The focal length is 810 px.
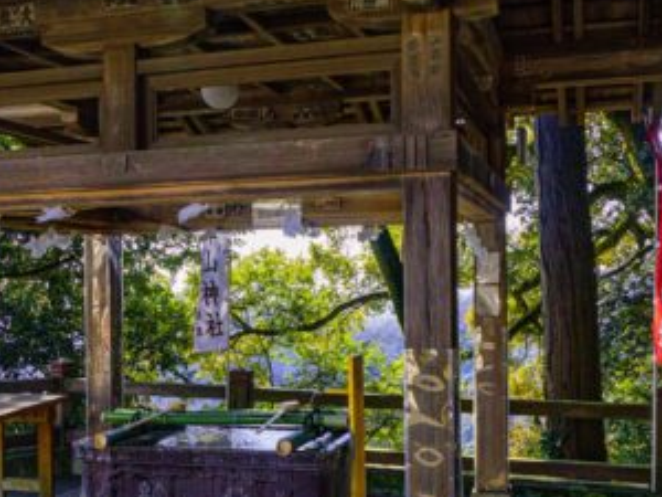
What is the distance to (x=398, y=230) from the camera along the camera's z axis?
708 inches

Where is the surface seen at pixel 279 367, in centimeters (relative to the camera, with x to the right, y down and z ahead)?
(-133, 307, 2064)

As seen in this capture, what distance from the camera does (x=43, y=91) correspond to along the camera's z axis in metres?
5.62

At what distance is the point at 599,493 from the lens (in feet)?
26.9

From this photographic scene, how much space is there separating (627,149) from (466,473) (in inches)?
286

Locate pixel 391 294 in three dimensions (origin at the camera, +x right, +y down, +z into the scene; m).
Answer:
(1.16, 0.90, 15.57)

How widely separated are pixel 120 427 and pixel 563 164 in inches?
261

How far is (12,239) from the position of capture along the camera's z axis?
13511 millimetres

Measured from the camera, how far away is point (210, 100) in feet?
19.9

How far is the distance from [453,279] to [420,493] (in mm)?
1213

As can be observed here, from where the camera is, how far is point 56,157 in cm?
524

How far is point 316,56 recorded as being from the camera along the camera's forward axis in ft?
16.8

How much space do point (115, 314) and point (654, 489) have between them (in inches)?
227

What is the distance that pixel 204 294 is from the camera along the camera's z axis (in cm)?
792

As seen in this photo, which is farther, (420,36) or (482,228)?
(482,228)

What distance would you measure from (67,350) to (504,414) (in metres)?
8.50

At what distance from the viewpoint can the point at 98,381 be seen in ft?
27.9

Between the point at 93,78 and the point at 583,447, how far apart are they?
23.9 feet

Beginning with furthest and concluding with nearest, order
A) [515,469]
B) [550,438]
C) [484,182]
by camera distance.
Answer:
1. [550,438]
2. [515,469]
3. [484,182]

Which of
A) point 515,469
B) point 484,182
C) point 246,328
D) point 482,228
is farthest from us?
point 246,328

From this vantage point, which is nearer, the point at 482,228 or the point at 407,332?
the point at 407,332

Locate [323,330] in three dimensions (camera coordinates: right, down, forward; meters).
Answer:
(-0.20, 2.09, 20.56)

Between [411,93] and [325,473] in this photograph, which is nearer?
[411,93]
